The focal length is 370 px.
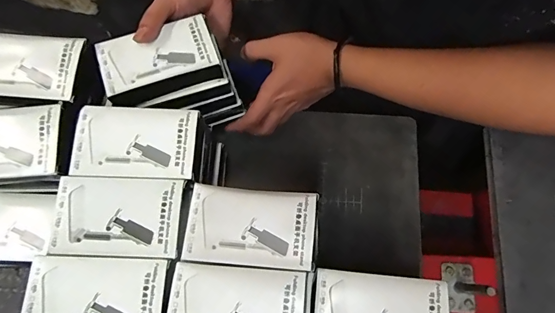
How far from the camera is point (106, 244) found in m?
0.331

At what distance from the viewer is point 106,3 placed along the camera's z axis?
0.792m

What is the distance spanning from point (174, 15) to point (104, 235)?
233 millimetres

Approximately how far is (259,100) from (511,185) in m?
0.346

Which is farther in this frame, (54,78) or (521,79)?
(54,78)

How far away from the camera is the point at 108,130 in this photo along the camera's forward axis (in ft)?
1.185

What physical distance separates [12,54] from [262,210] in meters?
0.293

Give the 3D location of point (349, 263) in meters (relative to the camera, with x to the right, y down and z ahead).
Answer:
(0.087, 0.129, 0.437)

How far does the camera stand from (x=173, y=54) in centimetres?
38.2

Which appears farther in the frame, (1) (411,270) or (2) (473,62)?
(1) (411,270)

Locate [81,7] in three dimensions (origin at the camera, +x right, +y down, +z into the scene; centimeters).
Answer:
(-41.1, -31.3, 81.3)

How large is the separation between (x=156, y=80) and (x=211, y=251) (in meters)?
0.176

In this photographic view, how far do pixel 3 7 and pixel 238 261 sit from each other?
827 mm

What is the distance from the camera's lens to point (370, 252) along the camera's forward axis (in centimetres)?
43.9

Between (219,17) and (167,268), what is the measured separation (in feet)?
0.947

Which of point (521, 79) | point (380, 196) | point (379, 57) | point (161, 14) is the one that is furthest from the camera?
point (380, 196)

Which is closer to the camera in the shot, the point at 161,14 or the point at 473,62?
the point at 473,62

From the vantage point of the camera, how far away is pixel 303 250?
0.319 metres

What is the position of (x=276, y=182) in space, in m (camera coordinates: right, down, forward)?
(0.000, 0.034, 0.479)

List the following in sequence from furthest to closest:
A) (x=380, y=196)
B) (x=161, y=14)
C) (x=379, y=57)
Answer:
(x=380, y=196)
(x=161, y=14)
(x=379, y=57)

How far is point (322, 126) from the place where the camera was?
49.8 centimetres

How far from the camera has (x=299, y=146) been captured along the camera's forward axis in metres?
0.491

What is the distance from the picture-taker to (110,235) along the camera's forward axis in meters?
0.334
